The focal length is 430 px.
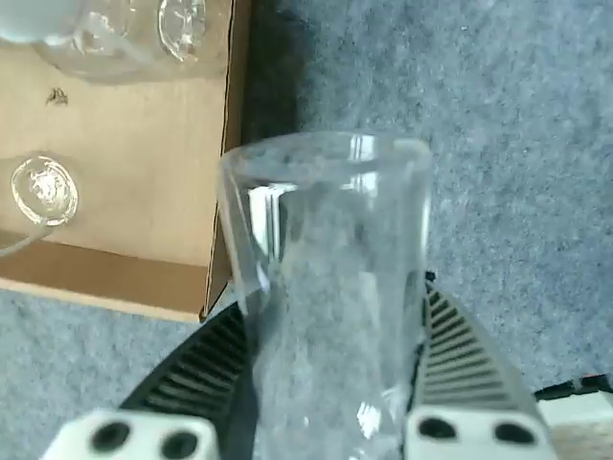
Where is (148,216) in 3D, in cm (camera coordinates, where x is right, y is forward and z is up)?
(-8.1, 22.3, 0.7)

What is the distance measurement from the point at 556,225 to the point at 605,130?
0.04 meters

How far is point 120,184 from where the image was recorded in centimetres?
21.9

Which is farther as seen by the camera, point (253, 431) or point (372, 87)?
point (372, 87)

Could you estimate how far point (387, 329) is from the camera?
9.6 centimetres

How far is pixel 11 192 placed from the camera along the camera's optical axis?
9.00 inches

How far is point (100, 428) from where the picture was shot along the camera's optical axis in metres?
0.07

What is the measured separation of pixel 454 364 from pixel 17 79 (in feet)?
0.75

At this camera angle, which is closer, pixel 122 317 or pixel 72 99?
pixel 72 99

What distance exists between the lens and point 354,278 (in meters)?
0.09

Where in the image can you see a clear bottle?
(330,220)

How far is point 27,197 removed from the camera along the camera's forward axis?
8.99 inches

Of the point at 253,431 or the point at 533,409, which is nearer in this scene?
the point at 533,409

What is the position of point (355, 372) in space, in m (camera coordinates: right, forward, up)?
(0.011, 0.097, -0.032)

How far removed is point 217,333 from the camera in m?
0.11

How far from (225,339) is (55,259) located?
15.8cm

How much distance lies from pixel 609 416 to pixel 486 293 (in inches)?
3.47

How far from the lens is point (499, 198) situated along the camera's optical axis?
0.20m
